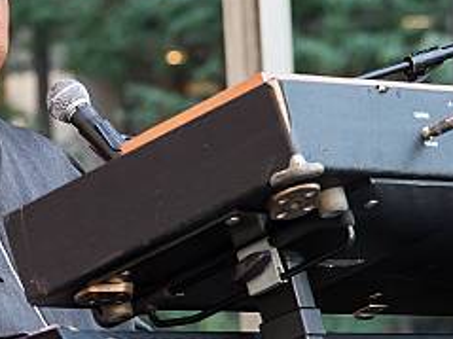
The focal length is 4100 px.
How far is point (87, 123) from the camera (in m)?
6.04
